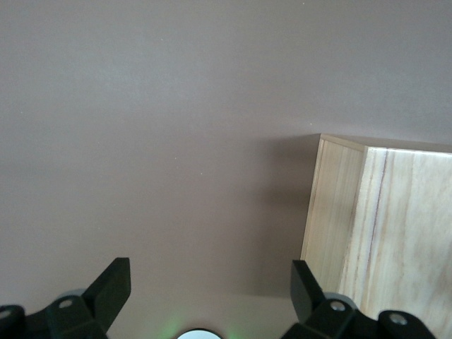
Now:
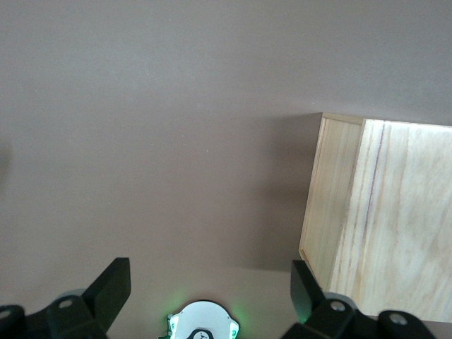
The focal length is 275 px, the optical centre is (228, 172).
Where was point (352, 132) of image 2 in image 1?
[353, 156]
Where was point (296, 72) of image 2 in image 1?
[293, 92]
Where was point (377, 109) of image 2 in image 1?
[377, 130]
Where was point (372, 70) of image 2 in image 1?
[371, 90]
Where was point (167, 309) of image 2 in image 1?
[160, 338]
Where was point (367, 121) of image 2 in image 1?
[369, 148]
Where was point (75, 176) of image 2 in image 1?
[63, 200]
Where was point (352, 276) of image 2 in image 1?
hidden
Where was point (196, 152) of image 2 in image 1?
[190, 174]
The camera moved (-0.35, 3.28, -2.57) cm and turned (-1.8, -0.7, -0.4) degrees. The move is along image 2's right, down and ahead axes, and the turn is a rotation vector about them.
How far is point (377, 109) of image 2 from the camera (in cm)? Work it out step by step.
In image 1: (377, 130)
Lens distortion: small
Without the rotation = (377, 130) rotated by (1.8, 0.7, 0.4) degrees = (383, 122)
Shift in y = 122 - 109 = 13 px
Pixels from centre = 122 - 172 = -50 px
Depth = (focal length × move down - pixels from centre × move ahead) / shift = (275 × 3.28 - (-50) × (-2.57)) / 13 = (902 - 128.5) / 13 = 773.5 / 13 = 59.5 cm
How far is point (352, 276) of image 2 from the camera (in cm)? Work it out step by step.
In image 1: hidden, so can't triangulate
Depth by eye ≈ 47.0 cm
